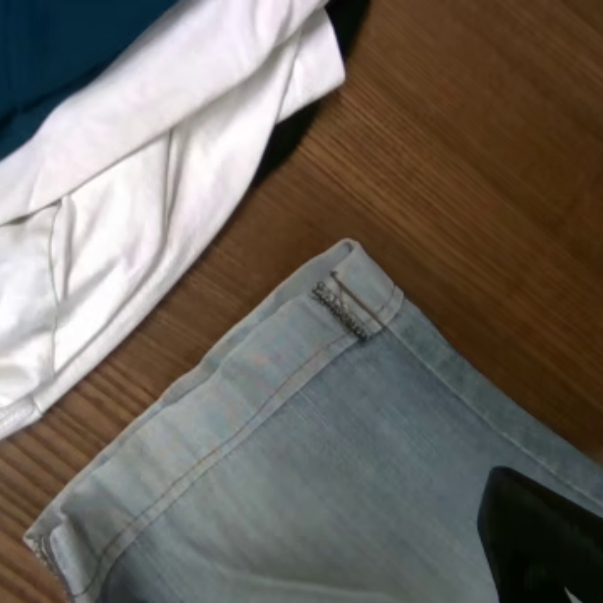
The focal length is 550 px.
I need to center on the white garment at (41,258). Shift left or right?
left

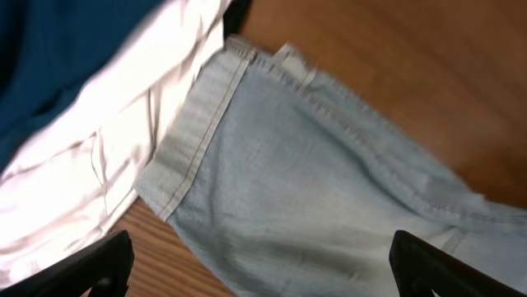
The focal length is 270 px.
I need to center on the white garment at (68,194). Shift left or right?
left

